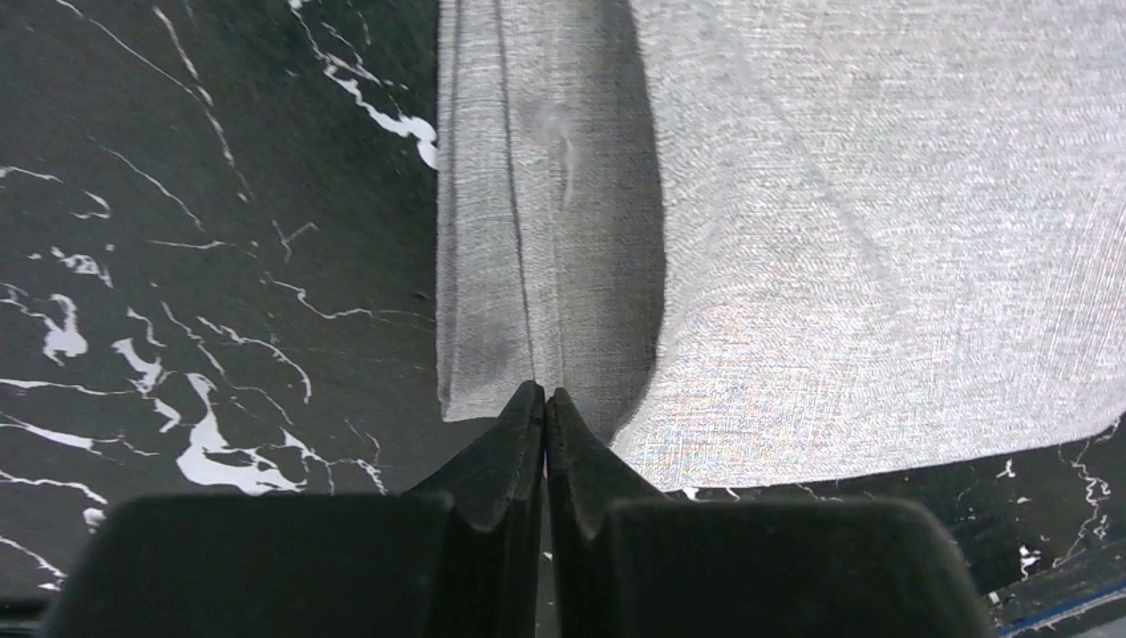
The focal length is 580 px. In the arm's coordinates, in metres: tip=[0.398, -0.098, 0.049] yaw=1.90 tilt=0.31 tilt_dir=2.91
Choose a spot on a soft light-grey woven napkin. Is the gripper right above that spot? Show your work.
Soft light-grey woven napkin: pixel (850, 226)
Going straight down, the gripper lands at: (528, 330)
Gap right in the picture: about 0.097 m
Gap up in the picture: about 0.027 m
Picture right, in the arm's axes = (cos(yaw), sin(yaw)) = (cos(1.90), sin(1.90)) = (-0.323, 0.946)
Picture up, in the arm's axes = (-sin(yaw), cos(yaw)) = (-0.946, -0.323)
Move = gap right * picture right + gap up * picture up = 0.097 * (-0.323, 0.946) + 0.027 * (-0.946, -0.323) = (-0.057, 0.083) m
Goal = tip + move = (0.398, -0.098) + (-0.057, 0.083) = (0.341, -0.015) m
Length of the move = sqrt((-0.057)^2 + 0.083^2) = 0.101 m
Lined up (within 0.02 m)? 0.101 >= 0.02, so no
